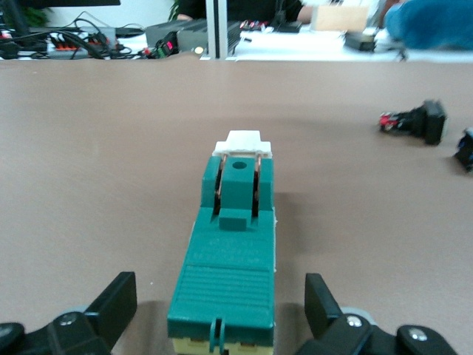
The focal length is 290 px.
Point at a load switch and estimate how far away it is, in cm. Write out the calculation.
Position in the image: (228, 266)
Edges: (189, 242), (275, 243)
Size in the image = √((275 − 189)² + (243 − 242)²) = 86 px
Real size ≈ 4.3 cm
Depth = focal length × real size / size in the image = 290 × 4.3 / 86 = 14.5 cm
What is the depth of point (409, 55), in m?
0.736
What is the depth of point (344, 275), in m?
0.166
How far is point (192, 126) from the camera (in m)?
0.343
